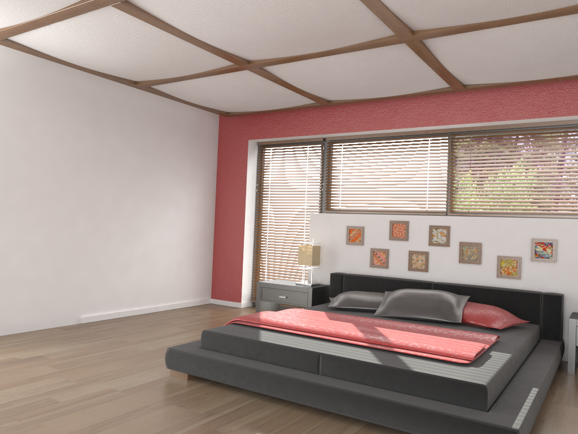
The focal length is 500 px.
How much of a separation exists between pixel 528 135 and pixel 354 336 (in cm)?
288

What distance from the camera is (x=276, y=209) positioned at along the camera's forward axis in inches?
246

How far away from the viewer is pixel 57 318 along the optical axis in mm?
4712

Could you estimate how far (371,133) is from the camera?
553 cm

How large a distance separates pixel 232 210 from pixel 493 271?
3215 mm

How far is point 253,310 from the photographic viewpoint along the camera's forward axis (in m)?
6.09

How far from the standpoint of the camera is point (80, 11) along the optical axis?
3.23 m

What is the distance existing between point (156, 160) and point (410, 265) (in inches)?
119

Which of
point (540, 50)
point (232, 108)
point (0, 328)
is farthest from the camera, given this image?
point (232, 108)

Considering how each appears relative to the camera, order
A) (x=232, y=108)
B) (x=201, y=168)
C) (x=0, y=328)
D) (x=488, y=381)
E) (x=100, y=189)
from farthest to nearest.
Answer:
(x=201, y=168), (x=232, y=108), (x=100, y=189), (x=0, y=328), (x=488, y=381)

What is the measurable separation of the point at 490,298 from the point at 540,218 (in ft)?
2.69

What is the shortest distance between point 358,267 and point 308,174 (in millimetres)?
1390

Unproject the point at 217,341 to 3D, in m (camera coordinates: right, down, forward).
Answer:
(-0.48, 0.83, 3.32)

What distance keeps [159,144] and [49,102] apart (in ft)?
4.43

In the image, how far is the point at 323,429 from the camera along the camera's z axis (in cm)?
257

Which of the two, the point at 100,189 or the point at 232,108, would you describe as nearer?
the point at 100,189

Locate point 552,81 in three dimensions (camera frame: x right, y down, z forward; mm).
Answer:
(2239, -1152, 4248)

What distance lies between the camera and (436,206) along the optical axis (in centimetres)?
516

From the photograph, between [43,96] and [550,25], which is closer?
[550,25]

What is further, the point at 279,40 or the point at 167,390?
the point at 279,40

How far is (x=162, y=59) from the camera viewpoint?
13.1ft

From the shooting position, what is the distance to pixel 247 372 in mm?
2987

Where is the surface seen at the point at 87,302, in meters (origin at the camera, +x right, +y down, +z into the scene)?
(-2.00, 0.85, 4.98)
